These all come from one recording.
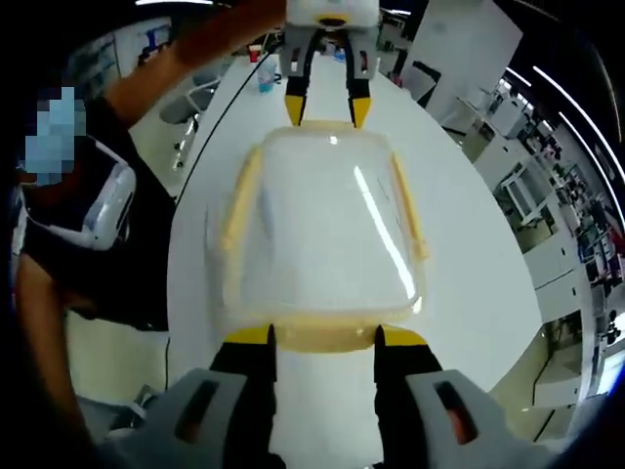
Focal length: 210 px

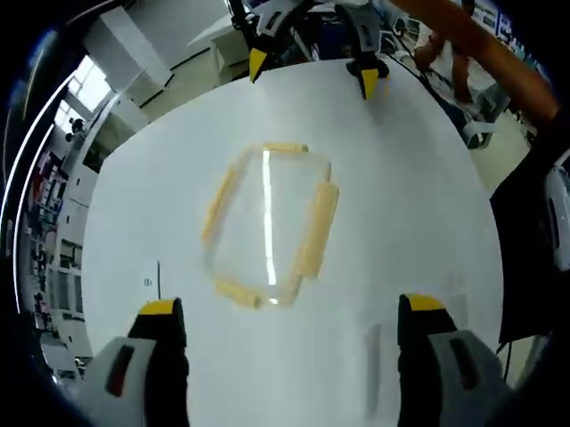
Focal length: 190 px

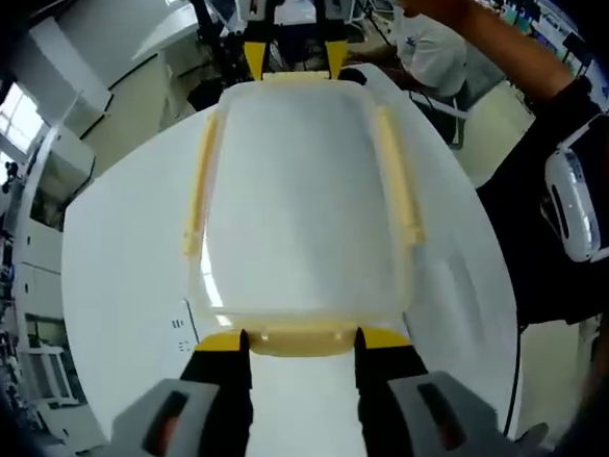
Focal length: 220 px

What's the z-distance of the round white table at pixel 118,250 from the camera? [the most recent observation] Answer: ~37 cm
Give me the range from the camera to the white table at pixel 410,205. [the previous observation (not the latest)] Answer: ~20 cm
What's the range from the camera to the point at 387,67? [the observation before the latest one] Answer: ~30 cm
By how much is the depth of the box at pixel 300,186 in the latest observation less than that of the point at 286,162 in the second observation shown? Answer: 12 cm
